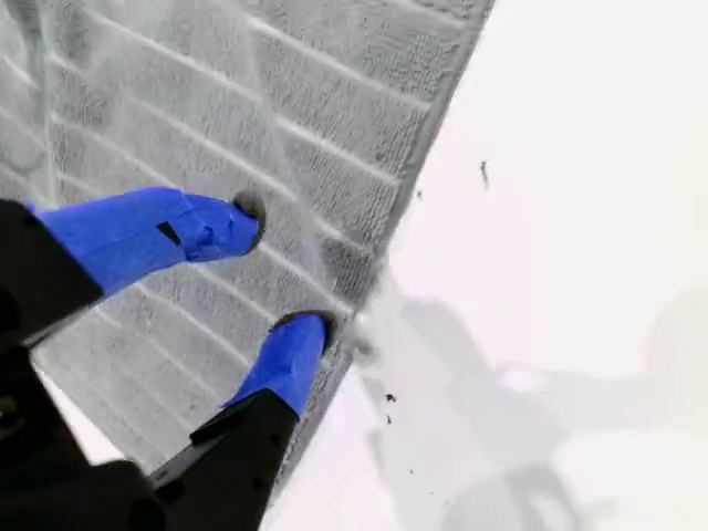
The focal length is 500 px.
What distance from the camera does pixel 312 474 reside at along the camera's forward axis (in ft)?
0.687

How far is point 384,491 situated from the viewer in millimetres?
194

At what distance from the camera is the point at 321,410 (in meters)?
0.198

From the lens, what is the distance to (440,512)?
18.1cm

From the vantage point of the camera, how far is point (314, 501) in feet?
0.694

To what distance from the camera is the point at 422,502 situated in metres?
0.185

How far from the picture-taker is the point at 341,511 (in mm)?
206

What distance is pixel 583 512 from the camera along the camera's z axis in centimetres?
15.5
